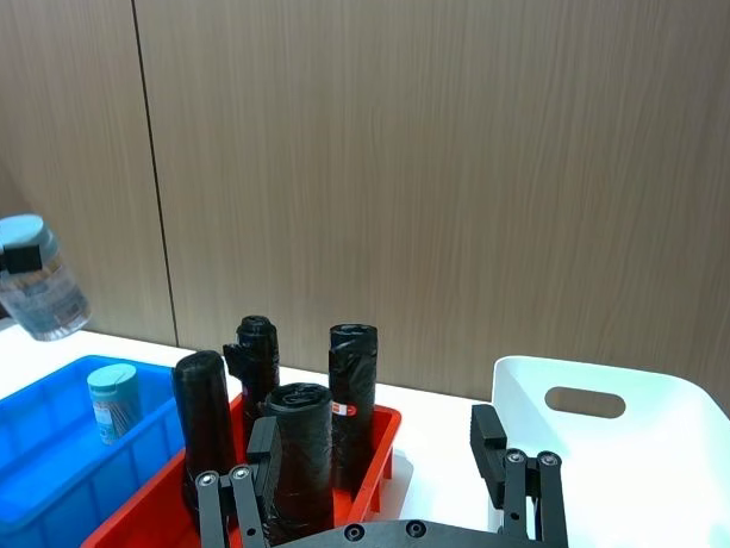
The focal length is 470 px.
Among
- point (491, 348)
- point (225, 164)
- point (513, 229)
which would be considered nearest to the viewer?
point (513, 229)

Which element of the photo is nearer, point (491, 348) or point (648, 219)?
point (648, 219)

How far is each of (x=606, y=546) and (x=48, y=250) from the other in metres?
0.504

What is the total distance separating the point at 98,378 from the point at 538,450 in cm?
48.8

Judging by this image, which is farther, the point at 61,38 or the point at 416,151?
the point at 61,38

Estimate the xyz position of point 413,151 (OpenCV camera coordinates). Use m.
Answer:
(0.058, -0.145, 0.559)

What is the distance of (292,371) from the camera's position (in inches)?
27.44

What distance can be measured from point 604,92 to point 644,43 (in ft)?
0.175

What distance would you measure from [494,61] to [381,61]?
12.7 centimetres

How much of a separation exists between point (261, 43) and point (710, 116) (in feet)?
1.640

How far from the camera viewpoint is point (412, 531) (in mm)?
104

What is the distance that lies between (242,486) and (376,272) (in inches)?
19.35

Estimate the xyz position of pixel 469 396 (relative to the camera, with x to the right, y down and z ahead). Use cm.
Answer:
(14.1, 16.5, 63.1)

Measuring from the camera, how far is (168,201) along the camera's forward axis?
68.5cm

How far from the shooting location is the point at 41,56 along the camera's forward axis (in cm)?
67.3

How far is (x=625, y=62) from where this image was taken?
0.468m

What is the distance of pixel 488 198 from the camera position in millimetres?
548

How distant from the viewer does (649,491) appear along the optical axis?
454mm

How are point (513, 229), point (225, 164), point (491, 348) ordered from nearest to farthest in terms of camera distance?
point (513, 229) → point (491, 348) → point (225, 164)

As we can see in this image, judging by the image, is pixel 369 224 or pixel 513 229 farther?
pixel 369 224

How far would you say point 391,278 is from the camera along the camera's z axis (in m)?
0.615

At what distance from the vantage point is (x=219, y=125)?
0.627 m

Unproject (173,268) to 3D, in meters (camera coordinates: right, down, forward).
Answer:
(-0.294, -0.008, 0.716)
